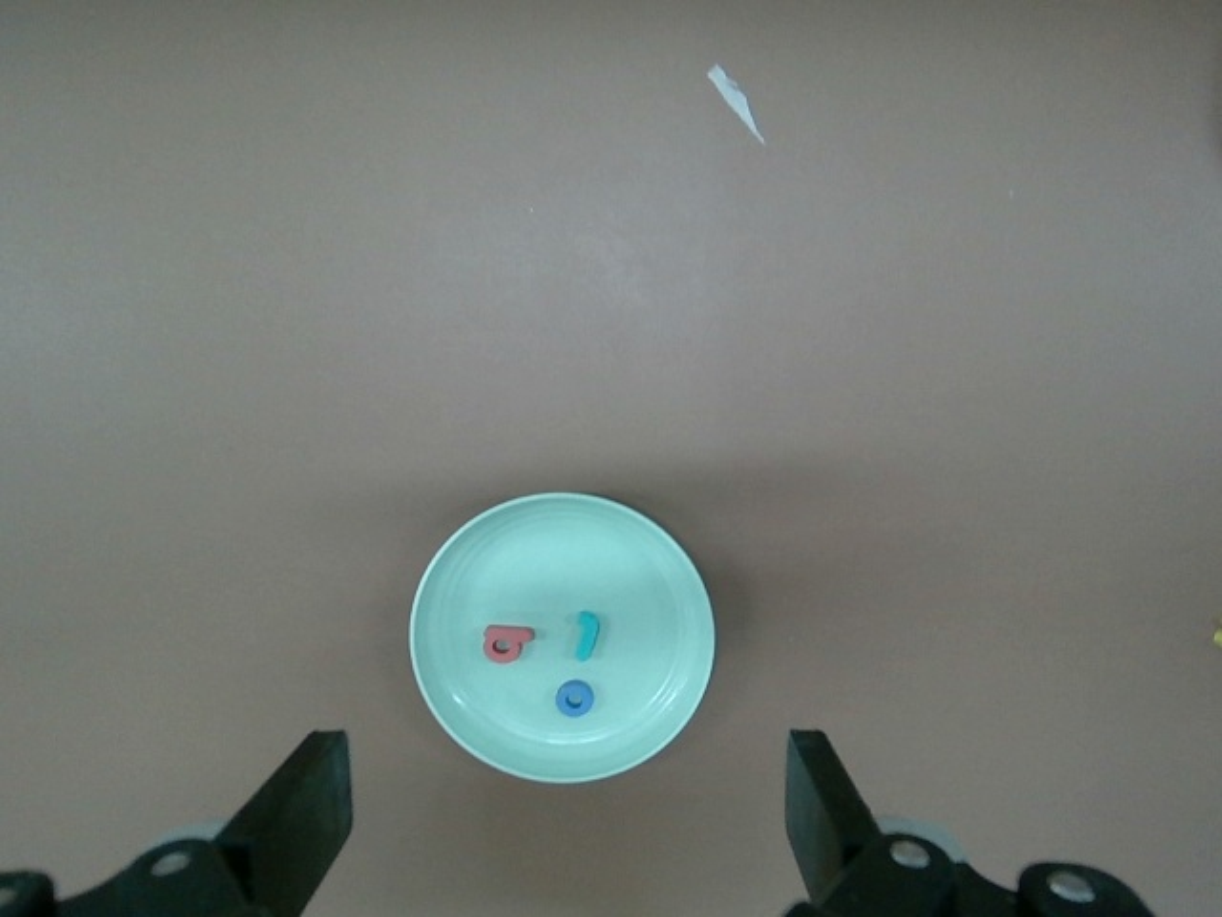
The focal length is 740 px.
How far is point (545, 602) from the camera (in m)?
0.497
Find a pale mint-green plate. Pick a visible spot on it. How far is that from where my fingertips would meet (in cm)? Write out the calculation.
Where the fingertips would meet: pixel (570, 746), depth ≈ 16.4 cm
Pale mint-green plate: pixel (545, 558), depth ≈ 49.2 cm
Forward = object depth − fingertip depth = 49.2 − 16.4 = 32.8 cm
Right of the fingertips ≈ -3.7 cm
Down from the fingertips ≈ -0.1 cm
Total distance = √(forward² + right² + down²) = √(32.8² + (-3.7)² + (-0.1)²) = 33.0 cm
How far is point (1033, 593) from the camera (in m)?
0.498
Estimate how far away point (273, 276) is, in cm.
47.0
